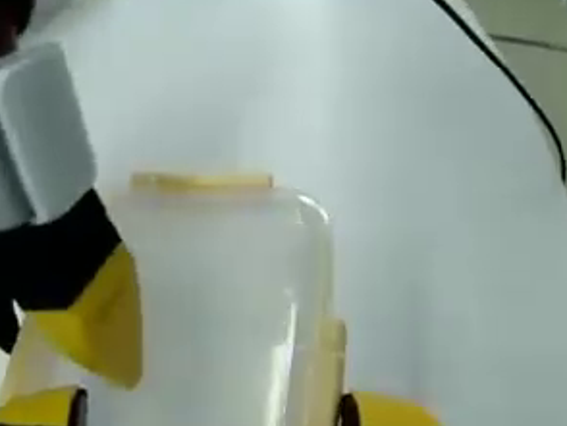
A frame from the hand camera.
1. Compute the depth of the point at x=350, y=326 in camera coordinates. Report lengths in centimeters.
20.0
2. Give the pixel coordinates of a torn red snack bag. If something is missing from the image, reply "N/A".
N/A
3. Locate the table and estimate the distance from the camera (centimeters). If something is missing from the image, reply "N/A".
x=378, y=95, 29.6 centimeters
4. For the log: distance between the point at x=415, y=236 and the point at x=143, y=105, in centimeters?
22.8
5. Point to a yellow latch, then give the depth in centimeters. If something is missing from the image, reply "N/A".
x=203, y=186, 17.8 centimeters
